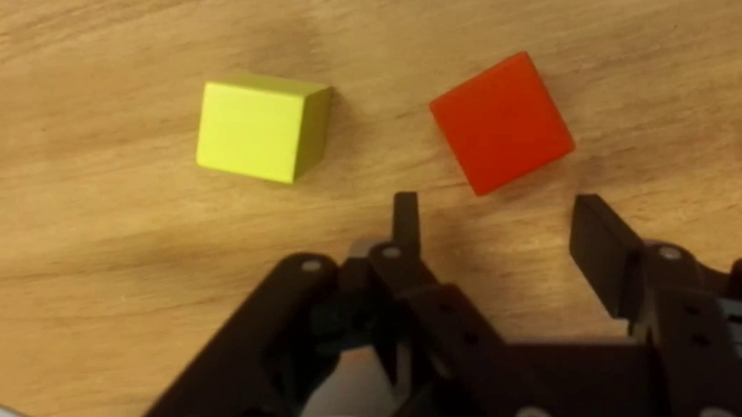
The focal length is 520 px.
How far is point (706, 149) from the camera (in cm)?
16.9
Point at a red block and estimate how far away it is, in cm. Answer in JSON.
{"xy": [498, 118], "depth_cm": 15.0}
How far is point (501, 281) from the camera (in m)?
0.184
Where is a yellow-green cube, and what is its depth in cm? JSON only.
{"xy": [266, 112], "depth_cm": 16.4}
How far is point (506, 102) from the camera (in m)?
0.149
